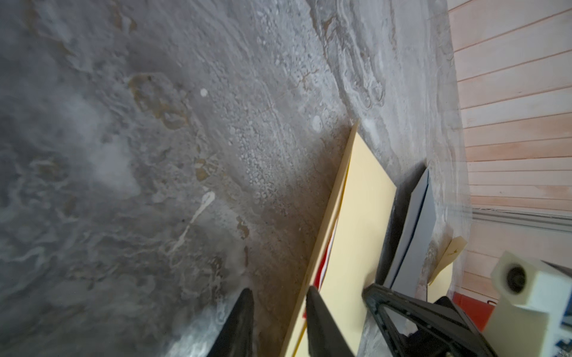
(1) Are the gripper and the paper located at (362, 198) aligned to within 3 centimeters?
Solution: No
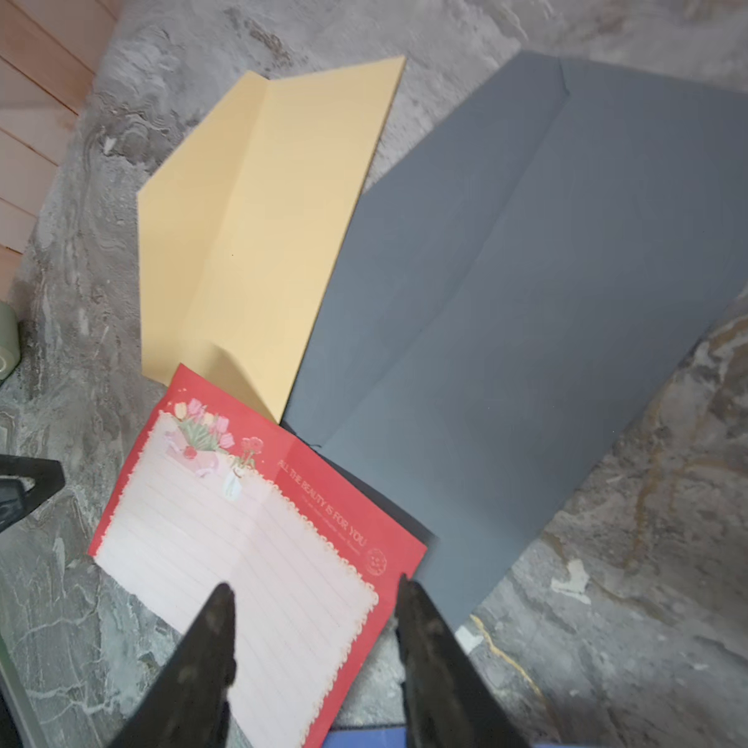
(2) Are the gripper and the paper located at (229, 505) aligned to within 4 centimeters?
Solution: No
